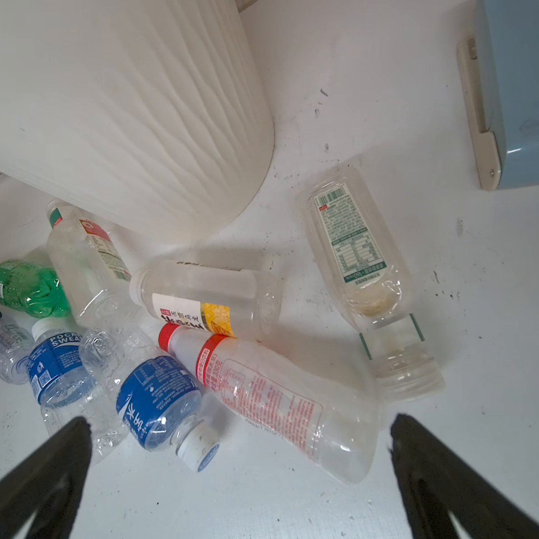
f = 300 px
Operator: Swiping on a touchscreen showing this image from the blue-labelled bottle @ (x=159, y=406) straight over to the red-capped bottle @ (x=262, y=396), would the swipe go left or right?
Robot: right
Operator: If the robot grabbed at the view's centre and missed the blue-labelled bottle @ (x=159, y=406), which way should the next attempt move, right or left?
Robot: left
